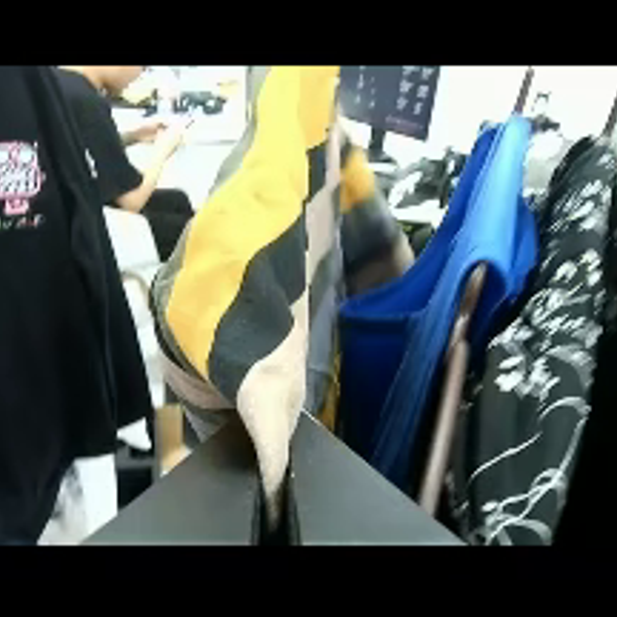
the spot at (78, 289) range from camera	111 cm
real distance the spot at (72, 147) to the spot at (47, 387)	42 cm
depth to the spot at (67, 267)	110 cm
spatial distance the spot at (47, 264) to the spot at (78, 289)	7 cm
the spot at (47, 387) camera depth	113 cm
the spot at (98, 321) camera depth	114 cm
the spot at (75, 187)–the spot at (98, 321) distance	23 cm
